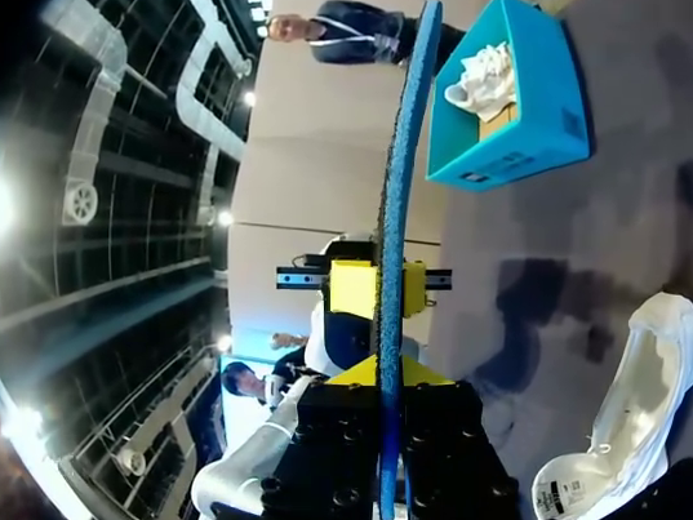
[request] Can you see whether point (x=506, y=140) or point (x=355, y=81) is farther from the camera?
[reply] point (x=355, y=81)
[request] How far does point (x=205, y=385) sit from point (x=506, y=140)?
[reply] around 21.9 feet
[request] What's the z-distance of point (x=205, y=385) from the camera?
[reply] around 16.8 feet
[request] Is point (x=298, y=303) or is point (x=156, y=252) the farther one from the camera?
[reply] point (x=156, y=252)
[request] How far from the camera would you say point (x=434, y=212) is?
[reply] around 5.9 feet
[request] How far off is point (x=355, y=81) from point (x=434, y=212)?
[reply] around 3.6 feet
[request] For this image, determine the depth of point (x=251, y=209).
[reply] around 5.9 feet
